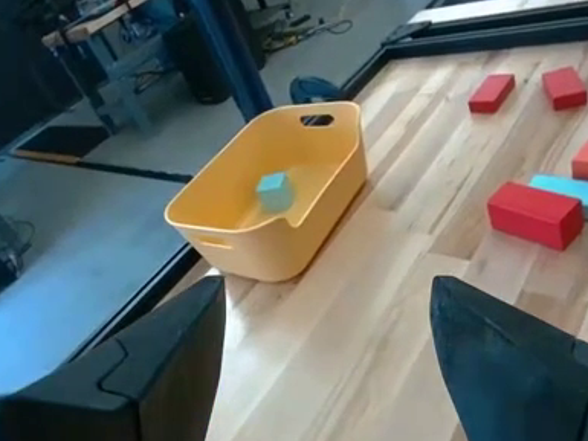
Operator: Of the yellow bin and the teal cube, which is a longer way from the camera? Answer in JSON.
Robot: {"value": "teal cube"}
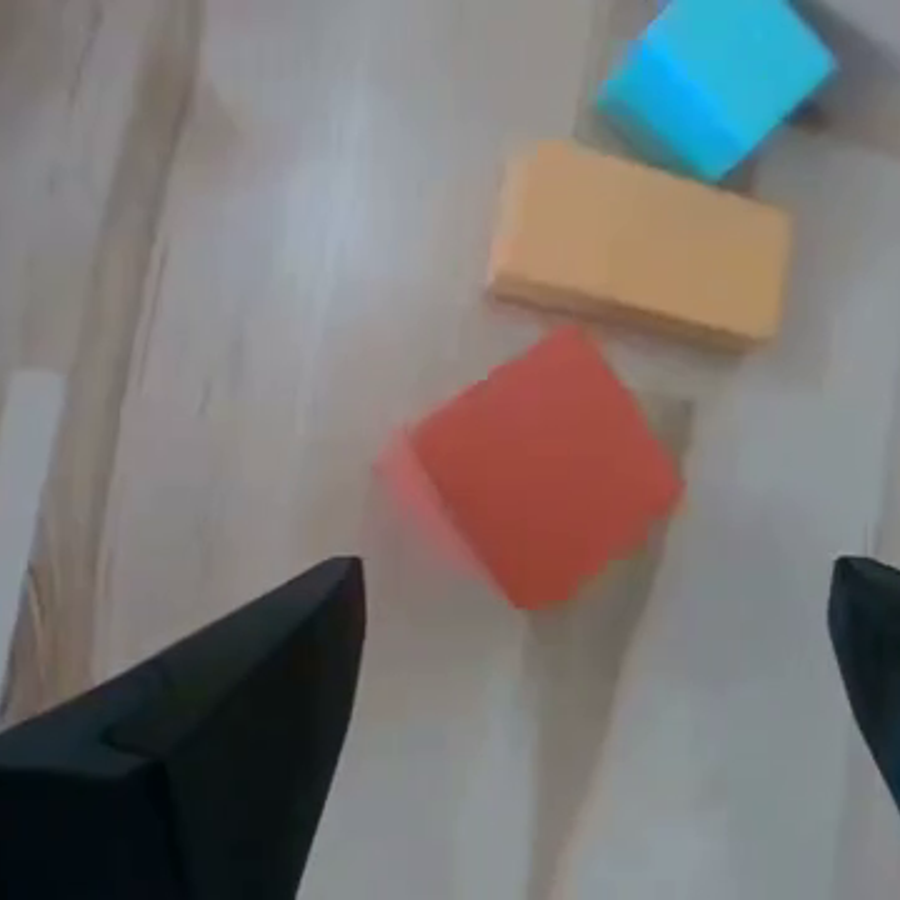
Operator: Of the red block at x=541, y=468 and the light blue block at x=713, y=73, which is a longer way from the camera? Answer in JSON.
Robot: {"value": "light blue block"}
